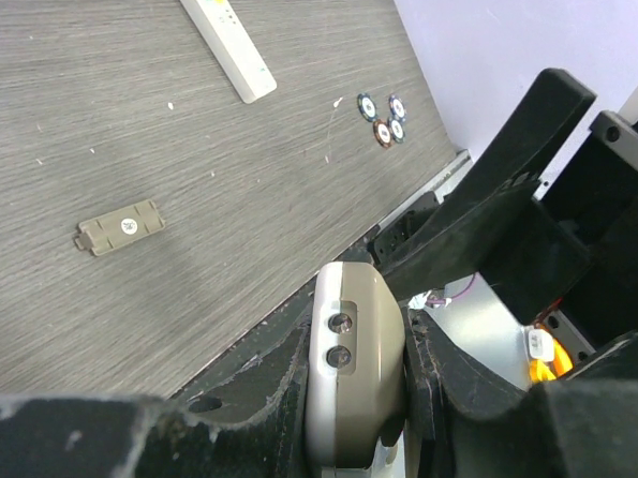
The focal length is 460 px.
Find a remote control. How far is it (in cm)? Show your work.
Position in the image: (239, 47)
Endpoints: (212, 51), (245, 30)
Span in the image = sqrt((245 - 212)^2 + (51 - 30)^2) = 39 px
Physical span ≈ 3.8 cm
Depth = focal length * physical span / span in the image = 460 * 3.8 / 39 = 44.8 cm
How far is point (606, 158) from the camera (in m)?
0.19
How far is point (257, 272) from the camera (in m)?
0.41
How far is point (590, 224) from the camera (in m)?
0.19
